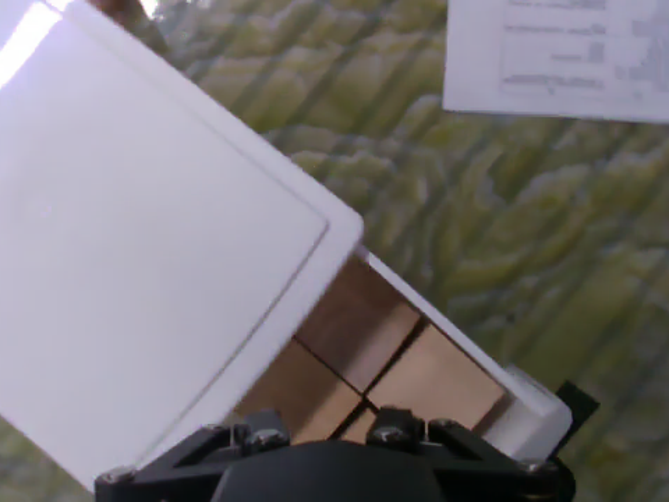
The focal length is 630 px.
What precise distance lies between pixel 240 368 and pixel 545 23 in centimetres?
34.9

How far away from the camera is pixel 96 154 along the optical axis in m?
0.286

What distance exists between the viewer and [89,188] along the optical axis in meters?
0.286

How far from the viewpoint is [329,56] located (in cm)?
47.3

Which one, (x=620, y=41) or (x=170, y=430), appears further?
(x=620, y=41)

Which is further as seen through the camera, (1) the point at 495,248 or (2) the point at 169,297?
(1) the point at 495,248

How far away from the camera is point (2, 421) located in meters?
0.482

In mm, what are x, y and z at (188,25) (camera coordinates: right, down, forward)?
(-110, -171, 478)

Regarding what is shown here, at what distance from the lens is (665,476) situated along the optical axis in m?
0.461

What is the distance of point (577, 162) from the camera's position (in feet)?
1.525

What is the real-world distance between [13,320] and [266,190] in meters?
0.128

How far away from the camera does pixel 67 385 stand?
0.285 m

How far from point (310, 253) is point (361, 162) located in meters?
0.204

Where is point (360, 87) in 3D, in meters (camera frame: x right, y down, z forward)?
(0.019, -0.123, 0.472)

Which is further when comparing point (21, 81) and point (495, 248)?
point (495, 248)

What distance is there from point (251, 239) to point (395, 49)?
25.2cm

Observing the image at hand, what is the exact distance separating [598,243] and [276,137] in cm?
25.2

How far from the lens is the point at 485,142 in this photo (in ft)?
1.534

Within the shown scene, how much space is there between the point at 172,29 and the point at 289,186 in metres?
0.262

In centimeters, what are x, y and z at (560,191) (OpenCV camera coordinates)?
(16.8, -4.4, 46.5)

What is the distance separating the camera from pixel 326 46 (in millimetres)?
473
